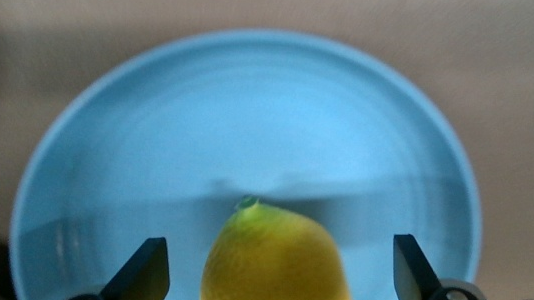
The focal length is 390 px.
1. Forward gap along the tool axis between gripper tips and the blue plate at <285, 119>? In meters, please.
0.021 m.
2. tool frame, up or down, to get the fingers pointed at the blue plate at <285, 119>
Up.
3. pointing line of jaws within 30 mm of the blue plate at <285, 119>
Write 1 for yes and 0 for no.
0
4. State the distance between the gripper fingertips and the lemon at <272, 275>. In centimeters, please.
2.5 cm.
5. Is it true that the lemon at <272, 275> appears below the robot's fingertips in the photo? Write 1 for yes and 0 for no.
1.
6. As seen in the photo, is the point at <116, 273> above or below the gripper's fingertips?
Below.
